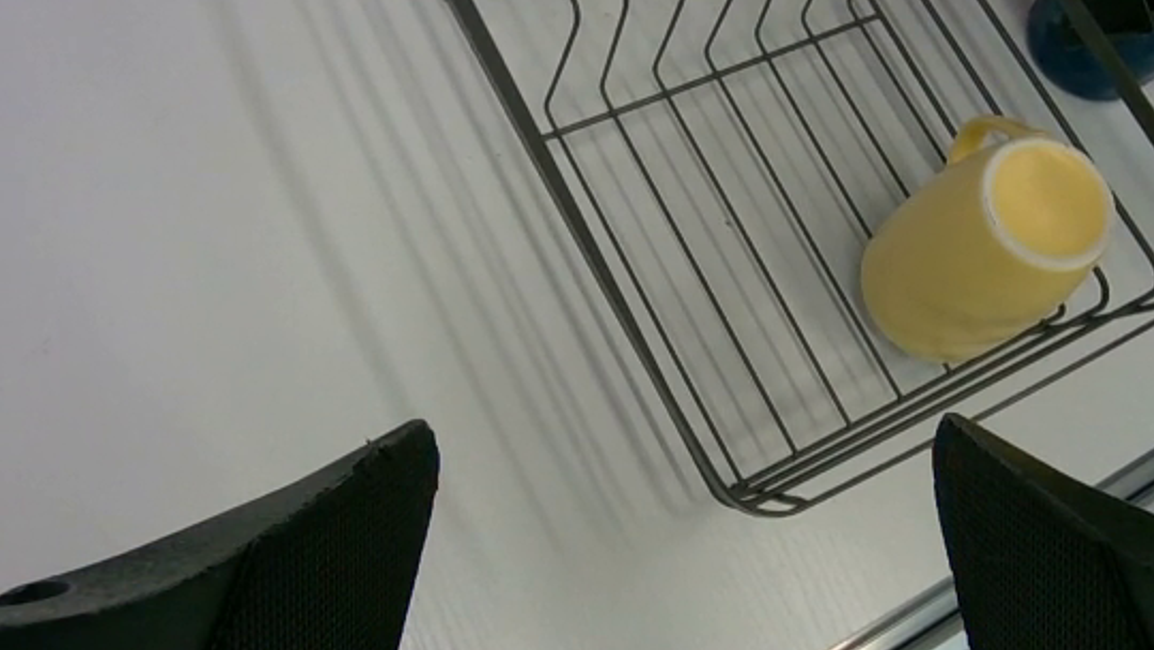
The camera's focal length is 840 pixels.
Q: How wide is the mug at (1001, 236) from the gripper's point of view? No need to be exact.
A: 7 centimetres.
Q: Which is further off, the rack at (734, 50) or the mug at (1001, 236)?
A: The rack.
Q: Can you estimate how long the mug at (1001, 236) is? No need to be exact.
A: 12 centimetres.
